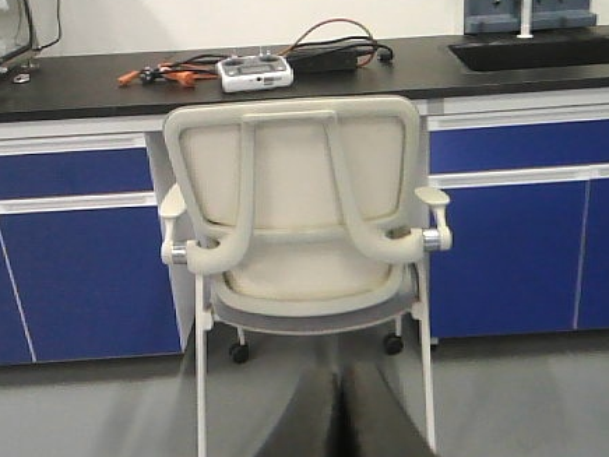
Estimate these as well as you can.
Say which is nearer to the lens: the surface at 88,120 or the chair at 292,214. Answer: I'd say the chair at 292,214.
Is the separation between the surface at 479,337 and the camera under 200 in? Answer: Yes.
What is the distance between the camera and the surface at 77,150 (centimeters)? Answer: About 161.0 cm.
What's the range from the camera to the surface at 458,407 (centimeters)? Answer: Somewhere near 166.4 cm.
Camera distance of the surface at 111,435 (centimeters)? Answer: I'd estimate 167.5 cm.
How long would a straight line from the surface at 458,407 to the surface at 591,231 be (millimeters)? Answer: About 548 mm apart.
